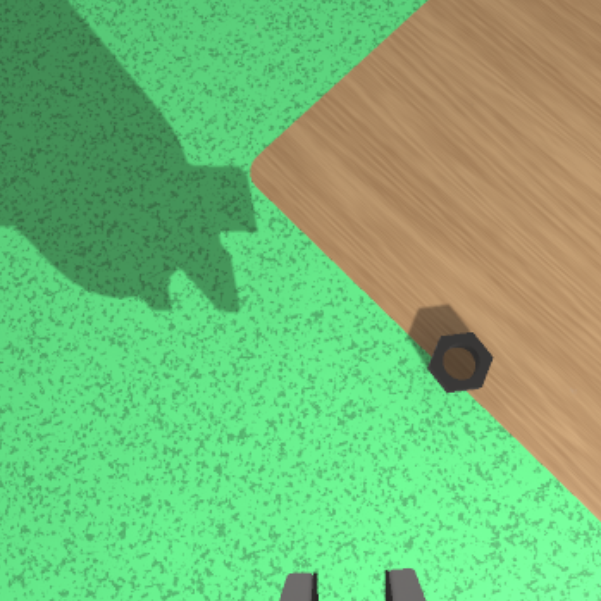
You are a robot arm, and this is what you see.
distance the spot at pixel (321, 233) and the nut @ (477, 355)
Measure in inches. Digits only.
3.9
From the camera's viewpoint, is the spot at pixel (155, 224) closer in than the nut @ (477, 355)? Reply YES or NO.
NO.
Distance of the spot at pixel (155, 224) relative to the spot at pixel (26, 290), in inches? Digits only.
2.9
